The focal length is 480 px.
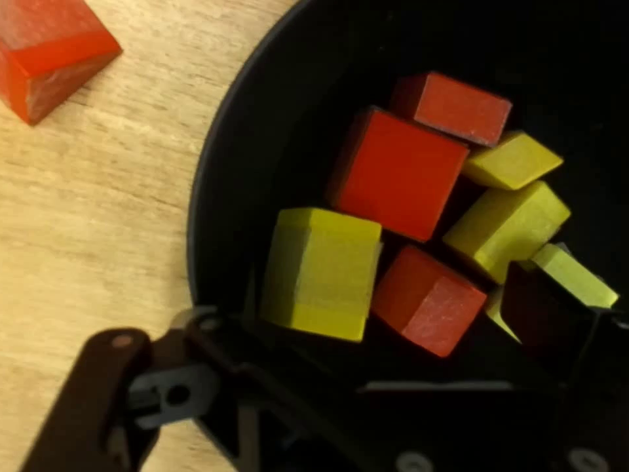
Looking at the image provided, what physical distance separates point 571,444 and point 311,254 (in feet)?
0.296

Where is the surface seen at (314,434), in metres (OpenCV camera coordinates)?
(0.000, 0.032, 0.077)

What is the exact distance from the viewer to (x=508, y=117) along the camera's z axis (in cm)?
18.5

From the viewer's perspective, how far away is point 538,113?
18.3 centimetres

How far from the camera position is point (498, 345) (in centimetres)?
19.6

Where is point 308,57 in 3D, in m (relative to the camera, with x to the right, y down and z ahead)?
(-0.002, -0.053, 0.144)

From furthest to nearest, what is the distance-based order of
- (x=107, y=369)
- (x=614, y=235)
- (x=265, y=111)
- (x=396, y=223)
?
(x=614, y=235), (x=396, y=223), (x=265, y=111), (x=107, y=369)

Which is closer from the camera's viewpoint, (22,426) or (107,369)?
(107,369)

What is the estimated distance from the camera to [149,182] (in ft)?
0.614

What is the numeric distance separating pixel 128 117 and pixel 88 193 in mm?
34

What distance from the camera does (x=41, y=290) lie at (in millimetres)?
190

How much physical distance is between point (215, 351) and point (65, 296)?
11.9cm

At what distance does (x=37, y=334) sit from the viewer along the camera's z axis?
7.64 inches

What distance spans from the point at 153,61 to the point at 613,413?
0.174 metres

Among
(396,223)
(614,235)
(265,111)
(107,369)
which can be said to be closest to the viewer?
(107,369)

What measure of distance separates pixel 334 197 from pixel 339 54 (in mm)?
46

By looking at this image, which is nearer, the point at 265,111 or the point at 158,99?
the point at 265,111

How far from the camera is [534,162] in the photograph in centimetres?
17.0

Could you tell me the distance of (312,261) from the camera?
150mm

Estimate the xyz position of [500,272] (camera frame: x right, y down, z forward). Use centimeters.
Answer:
(6.6, 1.3, 17.4)

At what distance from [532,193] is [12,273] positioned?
19.9cm

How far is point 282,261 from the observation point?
162mm

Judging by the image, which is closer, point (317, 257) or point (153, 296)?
point (317, 257)
